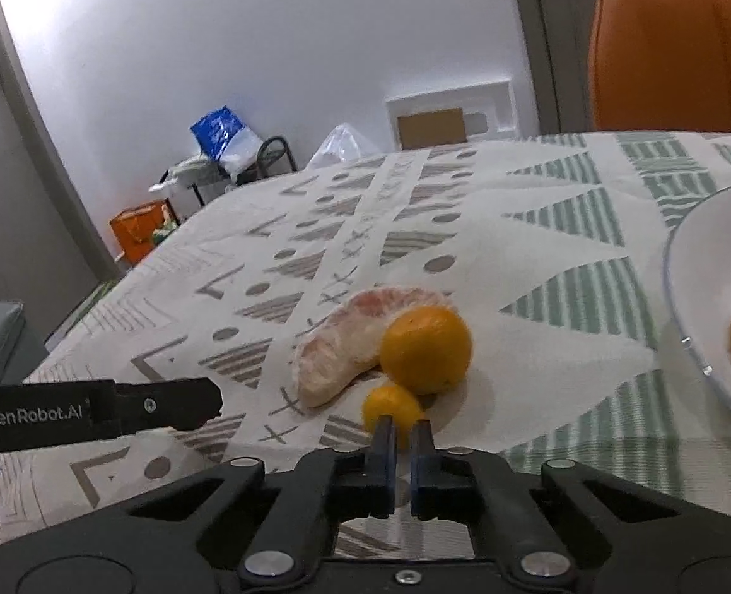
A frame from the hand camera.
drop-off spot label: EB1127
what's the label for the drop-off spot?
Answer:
it's EB1127
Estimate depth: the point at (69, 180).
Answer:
2.266 m
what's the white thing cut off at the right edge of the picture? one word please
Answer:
dish
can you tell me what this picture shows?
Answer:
a black robot gripper is reaching toward two round orange fruits and a pale peeled citrus segment on a patterned cloth, with part of a white dish at the right.
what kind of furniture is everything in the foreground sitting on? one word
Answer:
table
